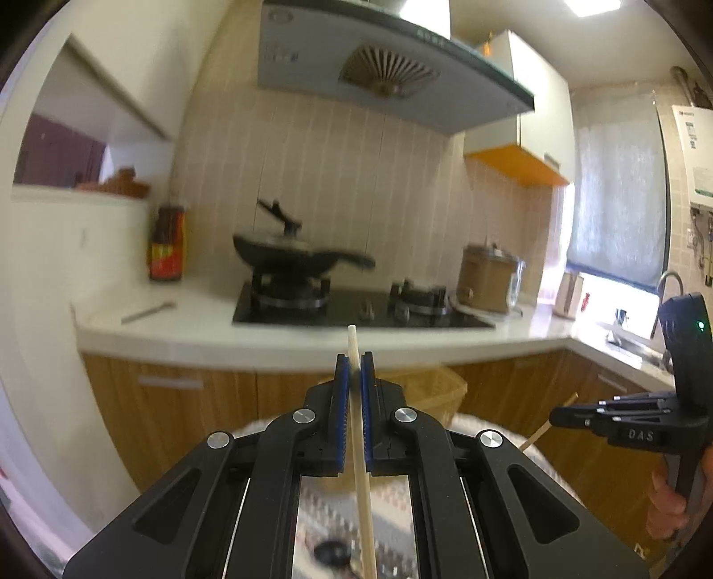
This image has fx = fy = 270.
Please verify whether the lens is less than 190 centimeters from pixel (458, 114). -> Yes.
